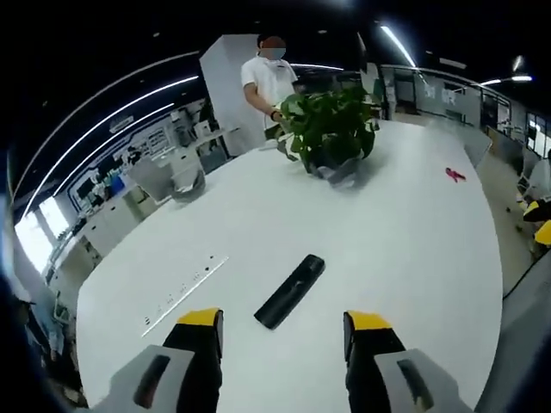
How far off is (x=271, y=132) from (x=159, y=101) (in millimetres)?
4222

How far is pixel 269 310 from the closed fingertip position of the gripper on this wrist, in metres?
0.166

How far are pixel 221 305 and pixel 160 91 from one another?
4914 mm

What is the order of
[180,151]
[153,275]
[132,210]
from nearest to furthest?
[153,275] < [132,210] < [180,151]

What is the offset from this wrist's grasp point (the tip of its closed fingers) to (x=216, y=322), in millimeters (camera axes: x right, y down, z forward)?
(-35, 5, -41)

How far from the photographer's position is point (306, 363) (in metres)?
0.191

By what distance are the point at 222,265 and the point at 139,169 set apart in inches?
47.90

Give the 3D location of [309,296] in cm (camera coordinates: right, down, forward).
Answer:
(4.0, 12.2, 27.6)

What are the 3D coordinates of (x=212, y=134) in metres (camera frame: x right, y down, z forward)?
(-1.092, -1.295, 2.353)

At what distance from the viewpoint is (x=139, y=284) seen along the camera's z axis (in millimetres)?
368

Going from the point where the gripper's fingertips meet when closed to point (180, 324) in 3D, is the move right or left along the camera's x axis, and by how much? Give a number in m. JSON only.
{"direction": "left", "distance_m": 0.055}

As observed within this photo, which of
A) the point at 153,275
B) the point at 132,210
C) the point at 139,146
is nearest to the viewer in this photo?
the point at 153,275

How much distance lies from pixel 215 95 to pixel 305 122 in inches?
103.34

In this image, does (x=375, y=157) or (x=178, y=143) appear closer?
(x=375, y=157)

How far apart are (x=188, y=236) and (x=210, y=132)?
260.8 centimetres

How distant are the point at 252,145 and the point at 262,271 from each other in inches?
91.65

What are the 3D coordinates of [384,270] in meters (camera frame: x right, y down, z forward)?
(0.171, 0.086, 0.273)

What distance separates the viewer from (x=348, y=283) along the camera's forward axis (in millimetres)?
276

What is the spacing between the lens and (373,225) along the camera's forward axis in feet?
1.177

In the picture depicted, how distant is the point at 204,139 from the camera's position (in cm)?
222.8

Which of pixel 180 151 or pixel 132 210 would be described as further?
pixel 180 151

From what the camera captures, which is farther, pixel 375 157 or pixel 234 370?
pixel 375 157

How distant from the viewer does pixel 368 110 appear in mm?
473

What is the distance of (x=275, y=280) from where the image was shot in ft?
1.036

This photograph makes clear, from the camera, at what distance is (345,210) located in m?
0.417

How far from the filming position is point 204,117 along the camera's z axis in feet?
10.000

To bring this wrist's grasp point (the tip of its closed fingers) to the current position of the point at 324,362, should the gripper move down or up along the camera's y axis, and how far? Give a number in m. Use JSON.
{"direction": "down", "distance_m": 0.140}
